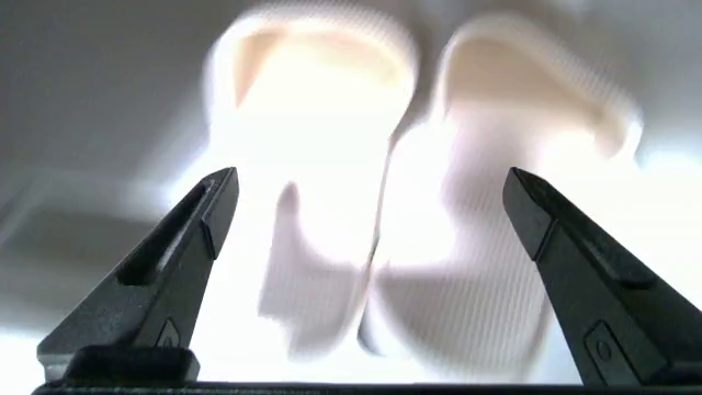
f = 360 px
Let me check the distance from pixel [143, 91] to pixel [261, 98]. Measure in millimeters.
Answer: approx. 71 mm
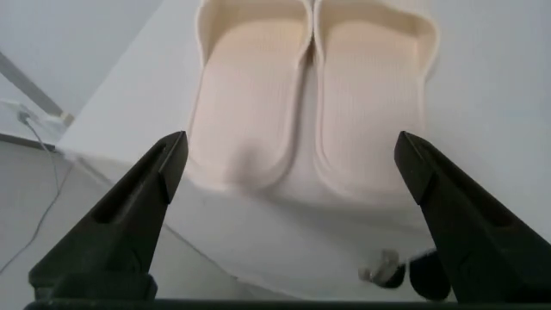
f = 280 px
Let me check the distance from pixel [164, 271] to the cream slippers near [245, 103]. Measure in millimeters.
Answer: approx. 981 mm
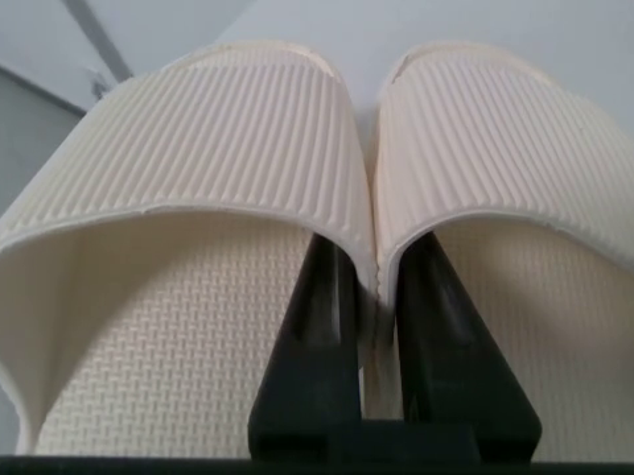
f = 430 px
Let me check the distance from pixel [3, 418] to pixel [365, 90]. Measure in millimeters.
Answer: approx. 1314 mm
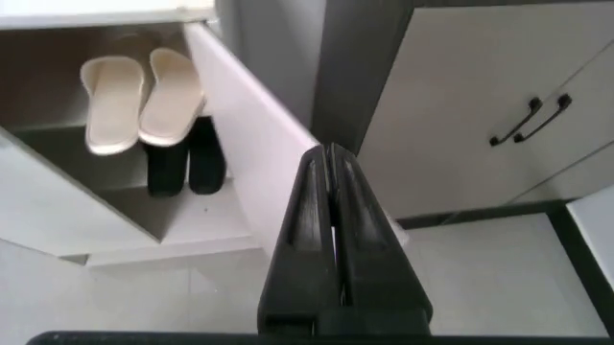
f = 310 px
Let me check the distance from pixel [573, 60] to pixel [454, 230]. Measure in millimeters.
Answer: approx. 792 mm
